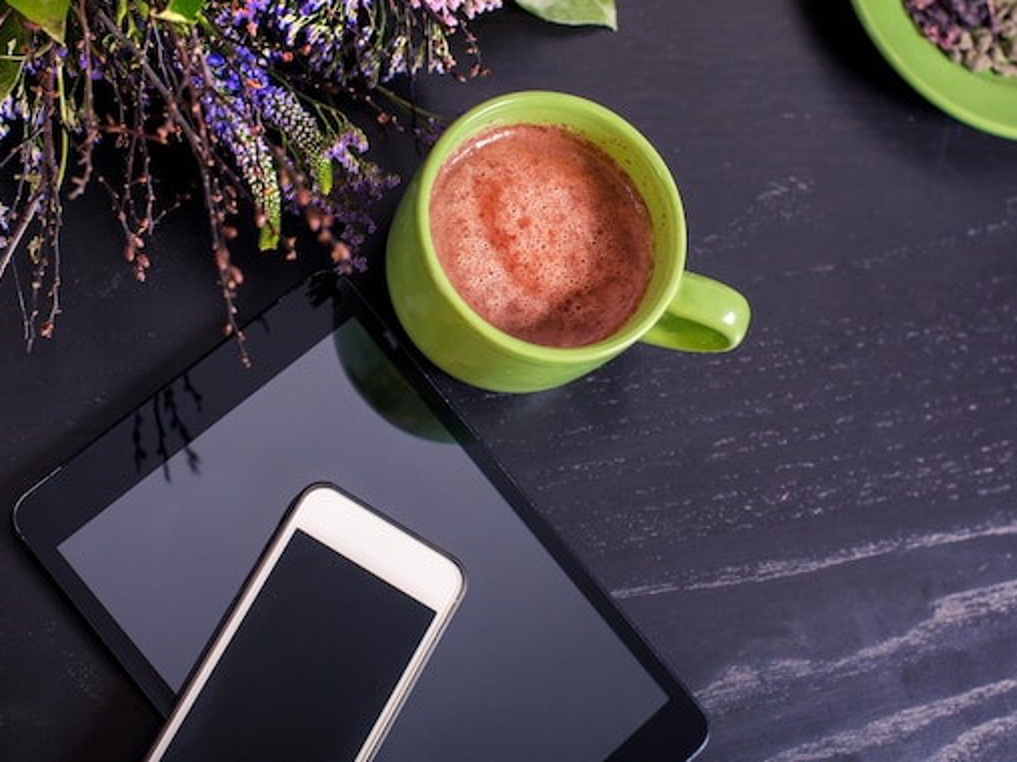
Query: The green ceramic mug seen at 521,359 is how far from the mug handle seen at 701,317?
[A] 12.0 cm
[B] 6.2 cm
Result: B
Query: The point at 339,489 is how far from the point at 123,517?
[A] 6.8 cm
[B] 3.5 cm
Result: A
Query: The point at 779,225 is how far from the point at 839,561?
[A] 7.7 cm
[B] 12.1 cm
[C] 19.1 cm
Result: B
Query: What depth would a depth sensor at the camera report for the green ceramic mug?
[A] 88.1 cm
[B] 56.6 cm
[C] 23.4 cm
[D] 36.4 cm
Result: B
Query: What's the distance to the mug handle from the camera position?
[A] 16.6 cm
[B] 25.4 cm
[C] 58.9 cm
[D] 38.6 cm
Result: C
Query: Give me the depth of the point at 339,489.
[A] 125.4 cm
[B] 60.4 cm
Result: B
Query: What distance separates the point at 123,517 from the camera?
[A] 6.2 cm
[B] 28.1 cm
[C] 59.9 cm
[D] 13.2 cm
Result: C
Query: Give me the depth of the point at 839,561.
[A] 66.1 cm
[B] 32.4 cm
[C] 134.9 cm
Result: A
